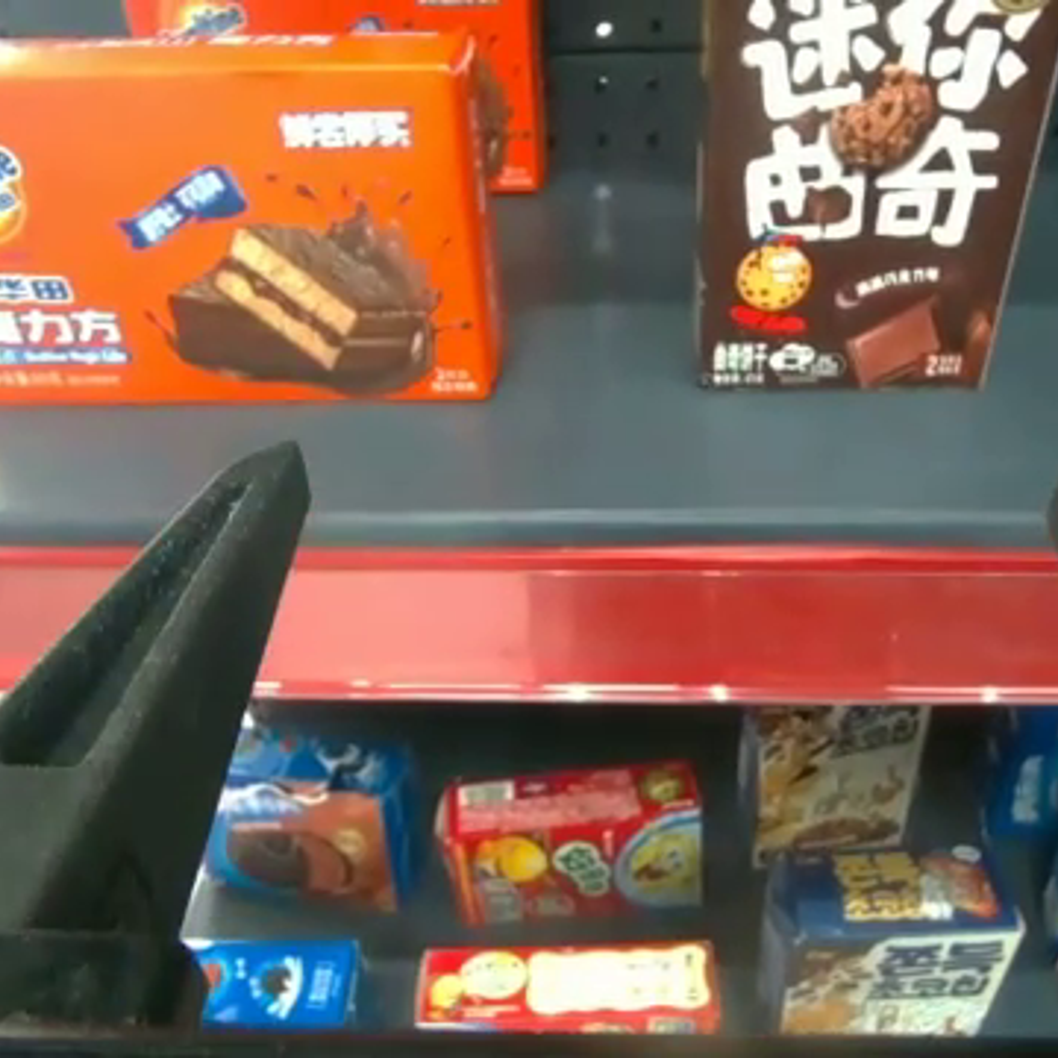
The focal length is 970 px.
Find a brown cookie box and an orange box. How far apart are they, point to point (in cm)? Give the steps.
Brown cookie box: pixel (880, 101), depth: about 24.9 cm
Orange box: pixel (180, 221), depth: about 26.5 cm
Difference in the image plane: about 19.0 cm
Depth difference = 26.5 - 24.9 = 1.6 cm
Straight-line distance = sqrt(difference in the image plane^2 + depth difference^2) = sqrt(19.0^2 + 1.6^2) = 19.1 cm
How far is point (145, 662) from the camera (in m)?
0.089
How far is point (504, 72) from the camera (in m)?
0.407
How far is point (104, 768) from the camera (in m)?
0.077
